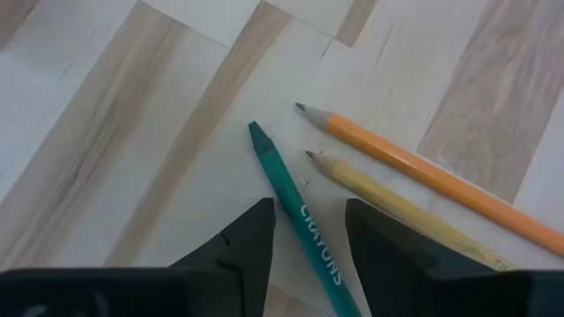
Input: Check the distance from my fingertips to the green marker seen at 275,168. I need it in centimeters. Just the number.
Output: 2.0
Input: I'm trying to aim at the orange pencil seen at 381,149 — tell me the sideways and up/down shift. I need it in centimeters. Just the number. Count left and down as positive.
Output: (-3.0, -1.9)
Input: How far apart are the fingertips and the yellow pencil seen at 416,218 in centimeters? Just the number.
Output: 4.4
Input: Please estimate how far the orange pencil seen at 381,149 lies ahead of the gripper tips along its pointing axis. I need it in centimeters. Just the number.
Output: 1.4
